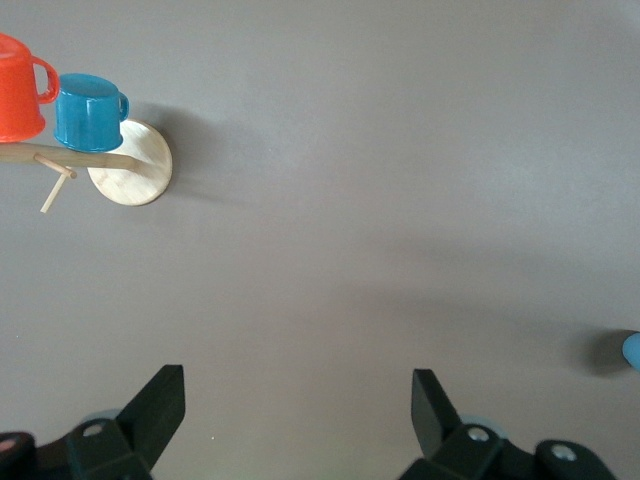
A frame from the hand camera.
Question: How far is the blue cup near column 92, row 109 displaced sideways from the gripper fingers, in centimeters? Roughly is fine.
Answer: 25 to the left

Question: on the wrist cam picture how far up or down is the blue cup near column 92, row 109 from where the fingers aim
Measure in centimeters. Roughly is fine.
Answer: 19 up

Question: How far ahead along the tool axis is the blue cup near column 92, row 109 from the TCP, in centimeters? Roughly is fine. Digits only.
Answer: 29

